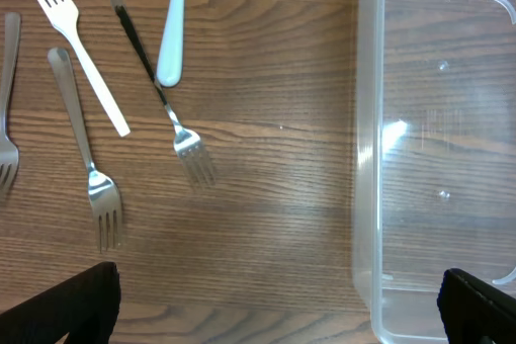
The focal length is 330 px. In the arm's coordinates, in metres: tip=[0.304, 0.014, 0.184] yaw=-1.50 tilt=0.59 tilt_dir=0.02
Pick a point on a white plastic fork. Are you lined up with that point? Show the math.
White plastic fork: at (56, 3)
Spot straight below the gripper: (272, 230)
Error right in the image: about -0.203 m
Error up in the image: about 0.206 m
Image right, in the arm's axes = (cos(yaw), sin(yaw)) = (cos(-1.50), sin(-1.50)) = (0.071, -0.997)
Image up, in the arm's axes = (-sin(yaw), cos(yaw)) = (0.997, 0.071)
Move = error right * image right + error up * image up = -0.203 * (0.071, -0.997) + 0.206 * (0.997, 0.071) = (0.191, 0.217) m
Target = tip + move = (0.304, 0.014) + (0.191, 0.217) = (0.495, 0.231) m
Distance to move = sqrt(0.191^2 + 0.217^2) = 0.289 m
Lined up (within 0.02 m)? 0.289 >= 0.02, so no
